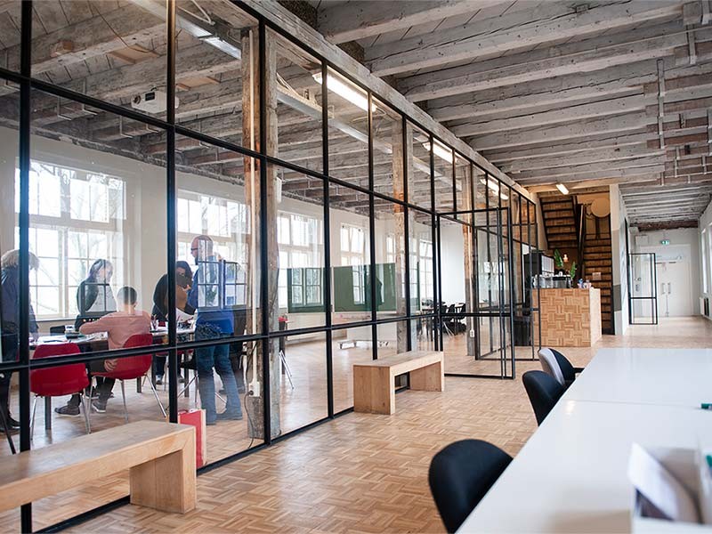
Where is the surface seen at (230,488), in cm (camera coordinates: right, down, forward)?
(-77, 137, 366)

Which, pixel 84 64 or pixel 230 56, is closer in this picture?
pixel 84 64

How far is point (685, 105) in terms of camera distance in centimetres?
858

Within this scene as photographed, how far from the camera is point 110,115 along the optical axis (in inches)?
140

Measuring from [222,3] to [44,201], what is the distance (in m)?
2.26

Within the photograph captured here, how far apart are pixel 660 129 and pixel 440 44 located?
474 centimetres

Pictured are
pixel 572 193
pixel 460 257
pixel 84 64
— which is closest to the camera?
pixel 84 64

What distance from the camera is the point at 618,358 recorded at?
13.4 feet

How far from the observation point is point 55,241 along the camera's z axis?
3.20 metres

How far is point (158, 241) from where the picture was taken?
385cm

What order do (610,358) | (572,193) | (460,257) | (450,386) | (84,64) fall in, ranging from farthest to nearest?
(572,193), (460,257), (450,386), (610,358), (84,64)

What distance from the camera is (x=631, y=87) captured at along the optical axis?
25.6 feet

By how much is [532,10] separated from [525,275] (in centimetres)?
713

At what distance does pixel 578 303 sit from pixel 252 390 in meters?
8.82

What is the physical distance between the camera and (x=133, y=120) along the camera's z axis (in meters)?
3.72

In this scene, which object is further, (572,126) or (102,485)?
(572,126)

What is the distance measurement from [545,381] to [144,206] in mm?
2633

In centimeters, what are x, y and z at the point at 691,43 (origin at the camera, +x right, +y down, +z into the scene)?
(361, -240, 634)

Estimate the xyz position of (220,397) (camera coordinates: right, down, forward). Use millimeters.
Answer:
(-1037, 996, 4508)

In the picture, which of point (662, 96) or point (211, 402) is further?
point (662, 96)

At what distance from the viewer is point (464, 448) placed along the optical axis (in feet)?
5.56

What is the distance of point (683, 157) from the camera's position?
11.5m

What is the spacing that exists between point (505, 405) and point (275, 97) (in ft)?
12.3
